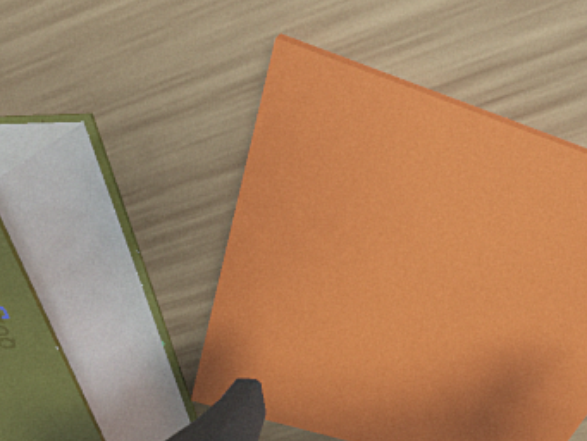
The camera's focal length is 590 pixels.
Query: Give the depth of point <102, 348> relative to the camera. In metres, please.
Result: roughly 0.144 metres
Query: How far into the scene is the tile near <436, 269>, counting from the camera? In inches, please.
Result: roughly 5.4 inches
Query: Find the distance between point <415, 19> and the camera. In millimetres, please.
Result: roughly 114 millimetres
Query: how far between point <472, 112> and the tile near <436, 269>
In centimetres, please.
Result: roughly 3.9 centimetres
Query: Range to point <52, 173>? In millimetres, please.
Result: roughly 131 millimetres
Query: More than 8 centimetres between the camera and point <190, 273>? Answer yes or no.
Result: yes
